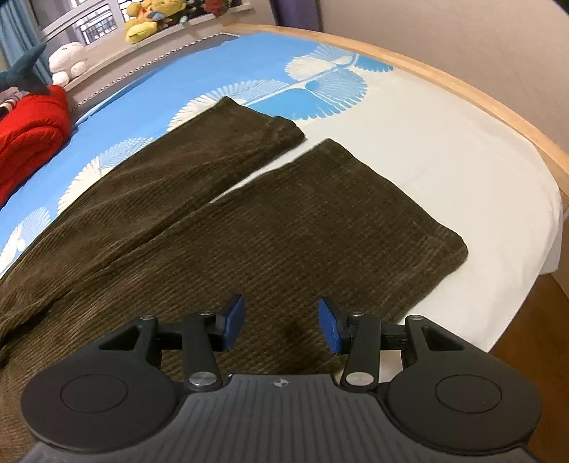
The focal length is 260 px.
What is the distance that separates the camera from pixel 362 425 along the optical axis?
0.136ft

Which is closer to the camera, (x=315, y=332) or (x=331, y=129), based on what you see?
(x=315, y=332)

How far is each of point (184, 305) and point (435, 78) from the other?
0.637 meters

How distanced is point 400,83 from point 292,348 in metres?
0.546

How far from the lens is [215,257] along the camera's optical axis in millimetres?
293

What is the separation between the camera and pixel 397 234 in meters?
0.269

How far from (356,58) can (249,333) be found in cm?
66.7

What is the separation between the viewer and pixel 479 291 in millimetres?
214

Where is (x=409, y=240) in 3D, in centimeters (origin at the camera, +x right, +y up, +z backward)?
(13.3, -0.2, -26.0)

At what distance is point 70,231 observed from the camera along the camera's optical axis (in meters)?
0.359

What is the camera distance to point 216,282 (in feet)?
0.901

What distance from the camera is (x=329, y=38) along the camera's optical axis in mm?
630

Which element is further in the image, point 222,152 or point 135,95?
point 135,95

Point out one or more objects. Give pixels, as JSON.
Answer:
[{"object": "red garment", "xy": [28, 142]}]

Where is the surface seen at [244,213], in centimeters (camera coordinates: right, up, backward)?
(-4.8, 3.2, -32.2)

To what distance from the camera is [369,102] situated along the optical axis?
431 mm

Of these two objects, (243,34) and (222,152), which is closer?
(222,152)

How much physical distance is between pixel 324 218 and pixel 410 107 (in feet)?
1.011
